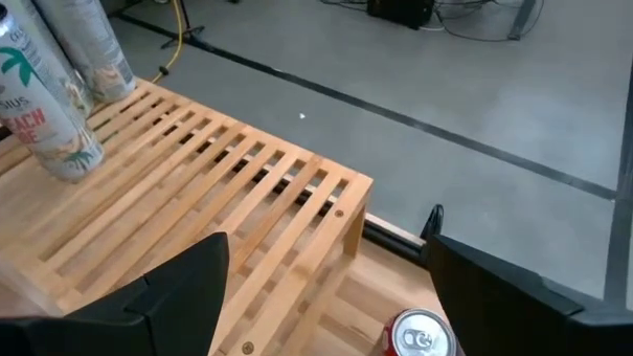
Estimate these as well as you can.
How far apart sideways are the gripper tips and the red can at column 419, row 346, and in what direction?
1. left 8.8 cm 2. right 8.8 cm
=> 2
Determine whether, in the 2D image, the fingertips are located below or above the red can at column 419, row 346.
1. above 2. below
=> 1
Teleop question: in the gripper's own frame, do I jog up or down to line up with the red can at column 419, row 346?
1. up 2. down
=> 2
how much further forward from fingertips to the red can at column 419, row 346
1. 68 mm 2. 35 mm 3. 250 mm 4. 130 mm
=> 4
